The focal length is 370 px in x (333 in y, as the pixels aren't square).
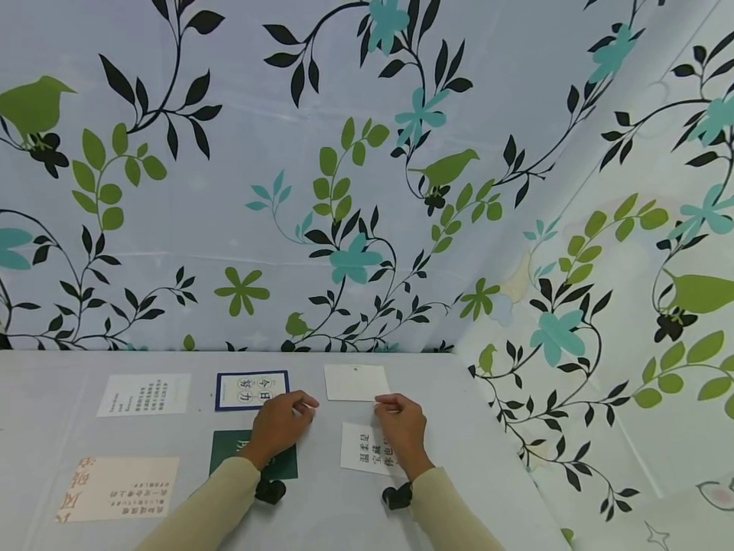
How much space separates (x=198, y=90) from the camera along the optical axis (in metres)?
0.448

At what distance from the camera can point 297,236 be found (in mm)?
628

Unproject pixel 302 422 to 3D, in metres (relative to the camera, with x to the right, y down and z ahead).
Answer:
(-0.109, 0.271, 0.606)

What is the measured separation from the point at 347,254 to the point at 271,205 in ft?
0.598

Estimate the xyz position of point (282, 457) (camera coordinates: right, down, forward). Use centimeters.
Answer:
(-14.6, 34.7, 62.5)

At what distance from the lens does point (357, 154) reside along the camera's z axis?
56.3 cm

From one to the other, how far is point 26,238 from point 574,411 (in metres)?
0.941

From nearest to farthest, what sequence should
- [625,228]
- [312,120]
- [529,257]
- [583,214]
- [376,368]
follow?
1. [312,120]
2. [625,228]
3. [583,214]
4. [529,257]
5. [376,368]

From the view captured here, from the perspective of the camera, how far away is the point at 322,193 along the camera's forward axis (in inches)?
23.18

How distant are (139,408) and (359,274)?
0.480 meters

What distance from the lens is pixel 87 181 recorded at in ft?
1.564

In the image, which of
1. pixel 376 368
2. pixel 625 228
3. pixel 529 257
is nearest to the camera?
pixel 625 228

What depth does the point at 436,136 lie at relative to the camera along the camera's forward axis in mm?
575

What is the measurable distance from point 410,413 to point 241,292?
0.398 metres

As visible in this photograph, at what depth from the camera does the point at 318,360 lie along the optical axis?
2.708 feet

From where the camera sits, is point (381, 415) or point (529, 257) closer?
point (381, 415)

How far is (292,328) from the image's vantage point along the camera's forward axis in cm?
78.4

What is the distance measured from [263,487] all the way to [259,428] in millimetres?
92

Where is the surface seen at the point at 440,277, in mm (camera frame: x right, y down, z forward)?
(155, 6, 801)

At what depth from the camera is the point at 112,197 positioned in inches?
19.84

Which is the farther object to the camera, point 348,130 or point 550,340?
point 550,340

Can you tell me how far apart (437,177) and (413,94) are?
0.152 m

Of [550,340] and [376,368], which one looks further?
[376,368]
